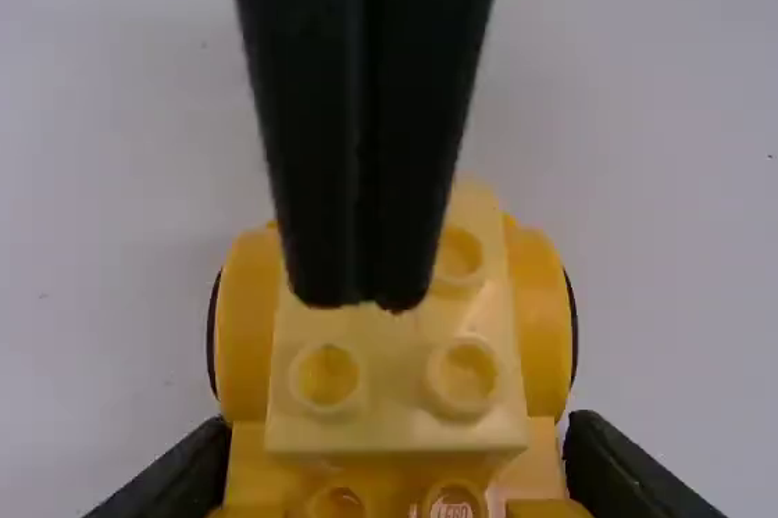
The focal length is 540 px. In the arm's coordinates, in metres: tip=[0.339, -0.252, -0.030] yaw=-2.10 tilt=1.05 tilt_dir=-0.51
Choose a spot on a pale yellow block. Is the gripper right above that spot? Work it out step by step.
Pale yellow block: pixel (395, 396)
Where the gripper would land: (402, 445)
Error right in the image ≈ 0.001 m
Error up in the image ≈ -0.002 m
Image right, in the arm's axes = (cos(yaw), sin(yaw)) = (cos(-2.10), sin(-2.10)) = (-0.505, -0.863)
Image up, in the arm's axes = (-sin(yaw), cos(yaw)) = (0.863, -0.505)
Move = error right · image right + error up · image up = 0.001 · (-0.505, -0.863) + (-0.002) · (0.863, -0.505) = (-0.002, 0.000) m
Goal = tip + move = (0.339, -0.252) + (-0.002, 0.000) = (0.337, -0.252) m
Distance to move = √((-0.002)² + 0.000²) = 0.002 m
Lined up (within 0.02 m)? 0.002 < 0.02, so yes
